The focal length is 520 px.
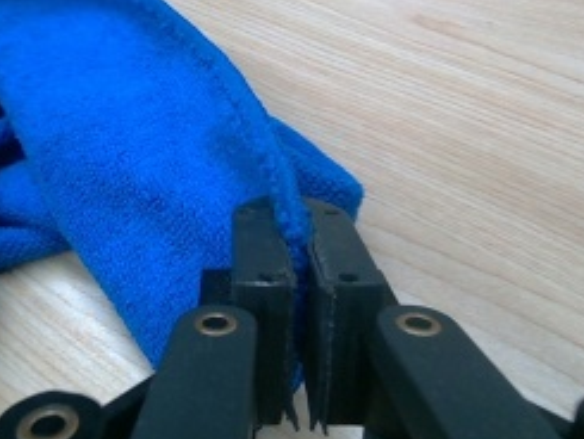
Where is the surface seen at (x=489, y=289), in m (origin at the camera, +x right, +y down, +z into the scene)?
(0.055, 0.019, 0.151)

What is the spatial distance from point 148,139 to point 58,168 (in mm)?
31

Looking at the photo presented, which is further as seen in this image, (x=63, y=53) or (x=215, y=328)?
(x=63, y=53)

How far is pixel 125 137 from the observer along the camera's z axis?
13.9 cm

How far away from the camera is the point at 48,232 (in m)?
0.163

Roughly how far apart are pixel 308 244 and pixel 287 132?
0.268 feet

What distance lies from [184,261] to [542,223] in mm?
109

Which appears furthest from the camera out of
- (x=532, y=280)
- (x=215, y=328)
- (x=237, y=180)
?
(x=532, y=280)

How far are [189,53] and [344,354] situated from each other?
0.365ft

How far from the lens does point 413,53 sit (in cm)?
20.9

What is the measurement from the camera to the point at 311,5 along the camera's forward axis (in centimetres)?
23.2

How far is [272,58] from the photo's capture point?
0.214m

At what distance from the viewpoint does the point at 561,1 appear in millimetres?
221

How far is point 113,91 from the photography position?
0.154m

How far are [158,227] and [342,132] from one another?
90 mm

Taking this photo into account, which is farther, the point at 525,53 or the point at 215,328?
the point at 525,53

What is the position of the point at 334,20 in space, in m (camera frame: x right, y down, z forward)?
(0.018, -0.087, 0.226)

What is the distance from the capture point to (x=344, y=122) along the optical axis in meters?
0.191

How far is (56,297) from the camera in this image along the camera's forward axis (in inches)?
6.18

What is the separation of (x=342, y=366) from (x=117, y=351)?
0.090 metres

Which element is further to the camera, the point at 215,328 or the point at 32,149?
the point at 32,149

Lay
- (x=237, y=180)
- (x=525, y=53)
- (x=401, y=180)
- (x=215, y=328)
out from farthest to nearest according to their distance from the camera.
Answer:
(x=525, y=53) → (x=401, y=180) → (x=237, y=180) → (x=215, y=328)

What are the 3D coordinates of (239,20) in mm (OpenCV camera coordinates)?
(-24, -90, 231)
